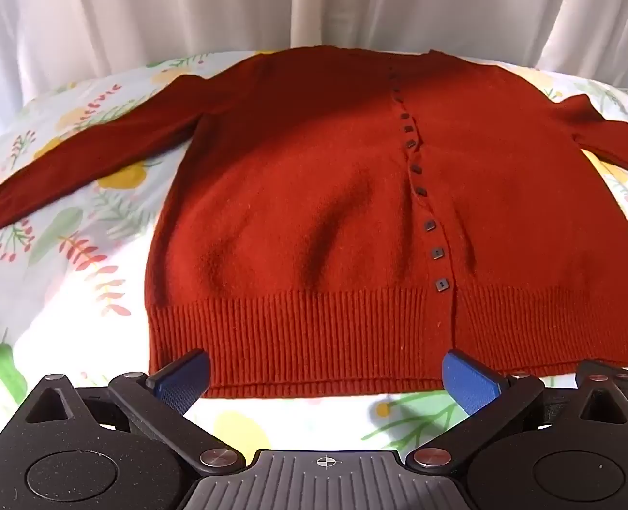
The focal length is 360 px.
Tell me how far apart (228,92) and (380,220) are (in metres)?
0.304

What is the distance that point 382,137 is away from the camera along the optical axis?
375mm

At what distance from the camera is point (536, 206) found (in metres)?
0.305

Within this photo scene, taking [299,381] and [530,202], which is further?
[530,202]

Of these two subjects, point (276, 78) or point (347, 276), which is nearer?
point (347, 276)

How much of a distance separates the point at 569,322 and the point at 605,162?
305 mm

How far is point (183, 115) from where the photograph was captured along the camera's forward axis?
0.436 m

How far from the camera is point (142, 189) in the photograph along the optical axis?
0.370 meters

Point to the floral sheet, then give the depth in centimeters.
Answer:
(57, 284), 29.7 centimeters

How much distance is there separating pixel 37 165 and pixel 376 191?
0.479 metres

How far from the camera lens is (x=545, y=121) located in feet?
1.305

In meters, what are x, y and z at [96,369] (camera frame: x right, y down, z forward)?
(-0.176, 0.090, 0.246)

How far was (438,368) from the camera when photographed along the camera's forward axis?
0.768 feet

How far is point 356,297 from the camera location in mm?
268

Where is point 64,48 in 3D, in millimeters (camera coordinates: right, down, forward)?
(-489, -407, 502)

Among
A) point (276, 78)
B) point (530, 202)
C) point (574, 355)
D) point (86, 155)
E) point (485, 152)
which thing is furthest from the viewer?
point (276, 78)

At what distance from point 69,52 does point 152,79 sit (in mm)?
231

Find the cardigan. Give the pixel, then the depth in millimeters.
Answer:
[323, 216], 312 millimeters

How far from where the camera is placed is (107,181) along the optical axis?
38.1cm
